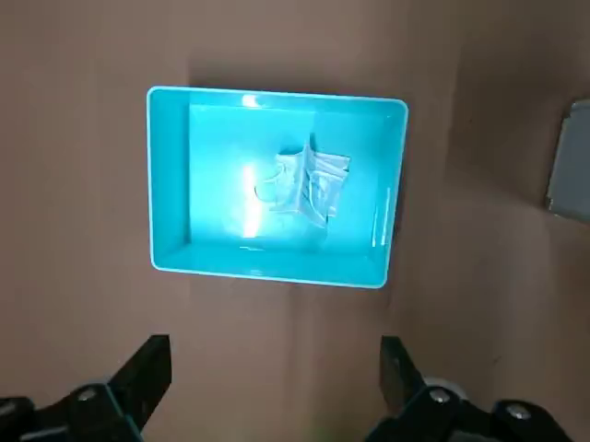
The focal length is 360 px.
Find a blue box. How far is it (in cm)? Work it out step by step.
Location: (276, 275)
Opposite edges: (148, 177), (399, 194)
Size in pixels = √((399 - 148)² + (194 - 177)²) = 252 px
True size ≈ 32.2 cm
Distance from the camera = focal length × true size / size in pixels = 360 × 32.2 / 252 = 46.0 cm
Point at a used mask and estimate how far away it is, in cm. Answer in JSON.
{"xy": [304, 184], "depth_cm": 53.2}
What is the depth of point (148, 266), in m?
0.600
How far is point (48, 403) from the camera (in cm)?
67.8
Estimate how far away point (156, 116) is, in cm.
45.8
